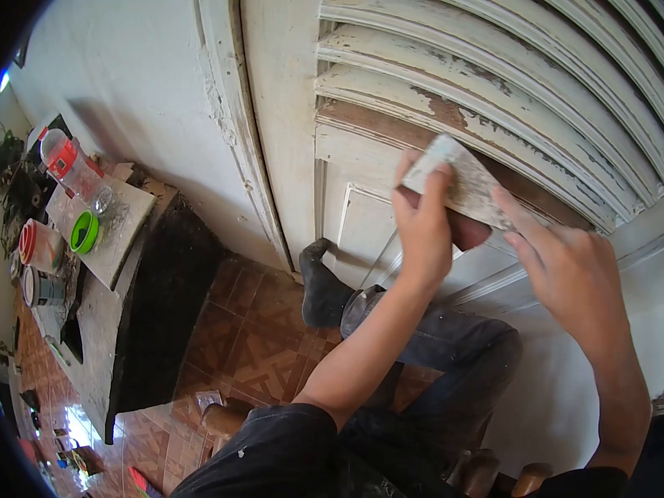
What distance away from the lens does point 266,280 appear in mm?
1053

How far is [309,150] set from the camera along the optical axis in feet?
1.090

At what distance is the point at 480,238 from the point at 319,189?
283mm

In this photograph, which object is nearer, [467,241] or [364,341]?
[467,241]

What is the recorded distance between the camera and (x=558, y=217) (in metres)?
0.241

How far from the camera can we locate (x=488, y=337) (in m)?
0.424

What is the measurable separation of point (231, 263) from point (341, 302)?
712mm

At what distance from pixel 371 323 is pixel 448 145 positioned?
20.4 centimetres

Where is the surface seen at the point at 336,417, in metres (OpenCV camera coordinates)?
(0.001, 0.225, 0.287)

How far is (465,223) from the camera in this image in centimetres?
21.1

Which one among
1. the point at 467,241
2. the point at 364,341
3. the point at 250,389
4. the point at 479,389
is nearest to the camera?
the point at 467,241

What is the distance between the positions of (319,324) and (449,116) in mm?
441

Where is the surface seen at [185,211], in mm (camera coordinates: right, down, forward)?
(-481, -120, 728)

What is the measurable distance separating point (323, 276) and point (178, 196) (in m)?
0.522

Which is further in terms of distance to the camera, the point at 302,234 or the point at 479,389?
the point at 302,234

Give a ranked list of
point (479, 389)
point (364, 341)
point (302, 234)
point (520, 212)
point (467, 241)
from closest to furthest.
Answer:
point (520, 212), point (467, 241), point (364, 341), point (479, 389), point (302, 234)

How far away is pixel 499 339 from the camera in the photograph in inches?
16.36

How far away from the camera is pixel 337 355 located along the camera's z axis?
29.3cm

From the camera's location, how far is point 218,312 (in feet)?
3.291

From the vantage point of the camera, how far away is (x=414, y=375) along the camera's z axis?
89.5 cm

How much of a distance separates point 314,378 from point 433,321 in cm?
28.7

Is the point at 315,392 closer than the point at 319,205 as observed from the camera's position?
Yes

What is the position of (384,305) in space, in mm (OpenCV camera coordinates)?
(54, 59, 260)
